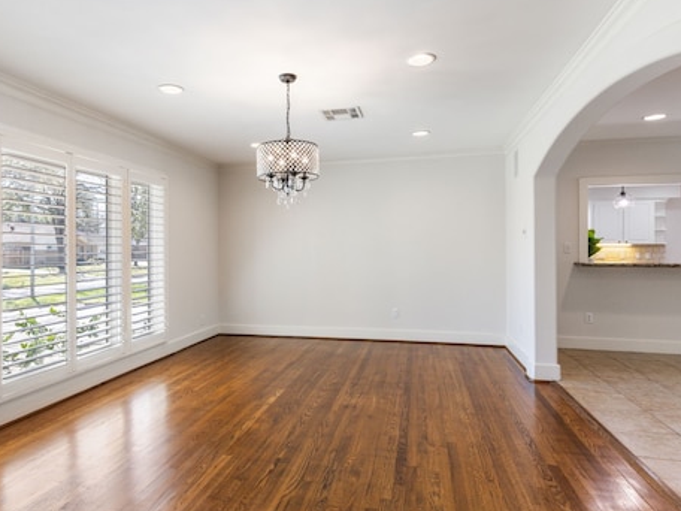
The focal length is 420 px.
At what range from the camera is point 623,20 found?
2.46 metres

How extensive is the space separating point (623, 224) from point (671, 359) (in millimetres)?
3825

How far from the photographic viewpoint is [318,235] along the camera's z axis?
6.31m

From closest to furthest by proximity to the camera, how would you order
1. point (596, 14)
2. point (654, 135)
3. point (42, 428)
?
point (596, 14), point (42, 428), point (654, 135)

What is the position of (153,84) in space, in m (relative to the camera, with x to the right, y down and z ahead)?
(-1.51, -1.37, 3.22)

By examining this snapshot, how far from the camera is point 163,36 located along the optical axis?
2507mm

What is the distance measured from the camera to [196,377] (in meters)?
4.32

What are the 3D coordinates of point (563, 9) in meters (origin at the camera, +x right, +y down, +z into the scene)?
(1.23, -1.37, 2.46)

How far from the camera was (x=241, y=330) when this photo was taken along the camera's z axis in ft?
21.4

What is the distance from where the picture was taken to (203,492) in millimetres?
2258

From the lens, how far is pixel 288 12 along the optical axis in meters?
2.32

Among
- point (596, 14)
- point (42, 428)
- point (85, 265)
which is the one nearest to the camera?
point (596, 14)

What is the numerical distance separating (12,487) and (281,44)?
307cm

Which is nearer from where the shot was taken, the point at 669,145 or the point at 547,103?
the point at 547,103

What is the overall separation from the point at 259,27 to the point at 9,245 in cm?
249

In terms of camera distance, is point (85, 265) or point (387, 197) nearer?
point (85, 265)

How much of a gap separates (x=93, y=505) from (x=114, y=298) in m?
2.47

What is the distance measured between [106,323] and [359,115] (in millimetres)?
3263

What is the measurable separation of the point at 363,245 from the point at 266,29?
401cm

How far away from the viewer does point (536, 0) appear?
2.35 m

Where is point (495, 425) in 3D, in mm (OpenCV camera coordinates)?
(1133, 1263, 3297)

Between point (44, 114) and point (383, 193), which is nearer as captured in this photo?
point (44, 114)

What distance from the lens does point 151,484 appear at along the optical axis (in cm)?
231
